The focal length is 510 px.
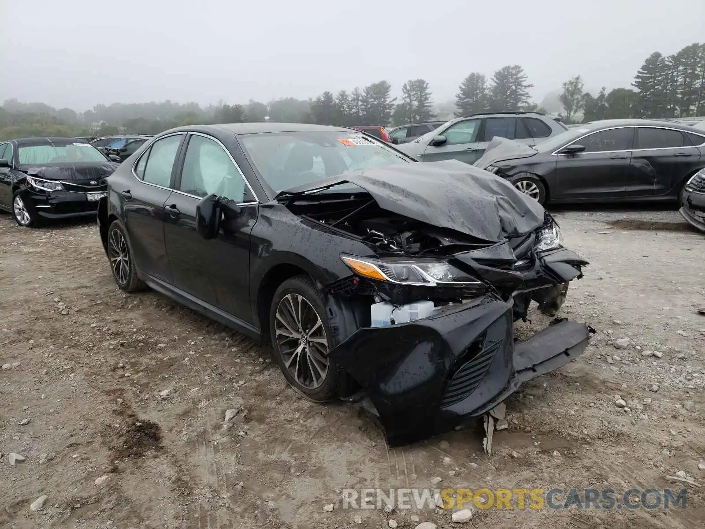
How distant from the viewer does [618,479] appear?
2361 millimetres

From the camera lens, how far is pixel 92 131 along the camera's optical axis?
32.4 m

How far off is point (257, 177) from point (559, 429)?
2405 mm

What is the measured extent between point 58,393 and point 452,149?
344 inches

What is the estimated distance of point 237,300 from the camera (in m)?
3.55

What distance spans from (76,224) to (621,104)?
3167 centimetres

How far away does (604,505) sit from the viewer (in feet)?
7.26

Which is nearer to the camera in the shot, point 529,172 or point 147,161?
point 147,161

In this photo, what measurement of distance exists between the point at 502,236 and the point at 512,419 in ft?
3.39

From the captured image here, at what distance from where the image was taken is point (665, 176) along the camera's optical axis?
8.12 meters

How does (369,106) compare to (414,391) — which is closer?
(414,391)

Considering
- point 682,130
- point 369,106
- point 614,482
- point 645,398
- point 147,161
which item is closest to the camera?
point 614,482

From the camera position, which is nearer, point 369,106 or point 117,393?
point 117,393

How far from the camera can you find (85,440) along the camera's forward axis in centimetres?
292

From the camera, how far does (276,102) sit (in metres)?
29.6

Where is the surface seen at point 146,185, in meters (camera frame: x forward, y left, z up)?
(4.60, 1.85, 0.71)

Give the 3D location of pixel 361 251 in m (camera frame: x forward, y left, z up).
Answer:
(2.69, -0.05, 0.07)

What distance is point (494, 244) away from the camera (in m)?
2.86

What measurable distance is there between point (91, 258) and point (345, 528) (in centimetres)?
607

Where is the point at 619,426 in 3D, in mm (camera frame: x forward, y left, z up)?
(2754, -1431, -869)

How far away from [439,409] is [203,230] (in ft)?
6.47

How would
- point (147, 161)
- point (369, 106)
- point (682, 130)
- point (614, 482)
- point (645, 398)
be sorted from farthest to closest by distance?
point (369, 106) → point (682, 130) → point (147, 161) → point (645, 398) → point (614, 482)

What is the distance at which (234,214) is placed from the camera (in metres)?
3.43
